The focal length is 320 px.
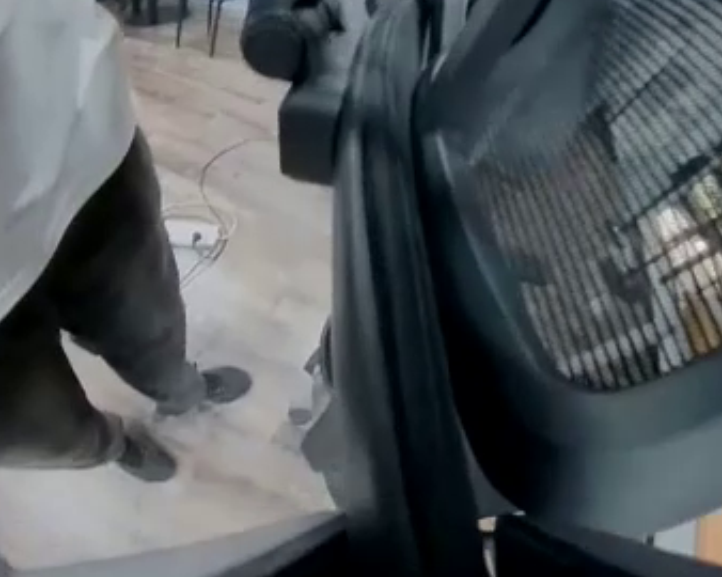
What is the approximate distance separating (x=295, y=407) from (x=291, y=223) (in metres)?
0.753

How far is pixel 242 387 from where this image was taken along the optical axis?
0.991 metres

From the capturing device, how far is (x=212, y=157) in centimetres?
148.6

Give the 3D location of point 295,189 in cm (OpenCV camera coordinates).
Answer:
(-29.6, -44.7, 149.5)

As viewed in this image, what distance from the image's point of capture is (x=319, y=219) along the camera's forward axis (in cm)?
144.0

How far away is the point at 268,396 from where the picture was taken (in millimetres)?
1014

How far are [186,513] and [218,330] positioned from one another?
0.586 meters

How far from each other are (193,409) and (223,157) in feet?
3.667

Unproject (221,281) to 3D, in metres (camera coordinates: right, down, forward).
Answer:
(-0.508, -0.037, 1.187)

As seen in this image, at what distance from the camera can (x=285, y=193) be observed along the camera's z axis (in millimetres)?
1468

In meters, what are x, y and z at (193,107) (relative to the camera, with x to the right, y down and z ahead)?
(-0.903, -0.966, 1.634)

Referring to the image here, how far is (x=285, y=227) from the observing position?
1.373 metres

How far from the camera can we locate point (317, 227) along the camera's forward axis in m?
1.409

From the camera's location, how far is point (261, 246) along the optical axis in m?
1.299

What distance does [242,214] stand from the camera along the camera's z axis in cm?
135.7

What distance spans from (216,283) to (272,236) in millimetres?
292
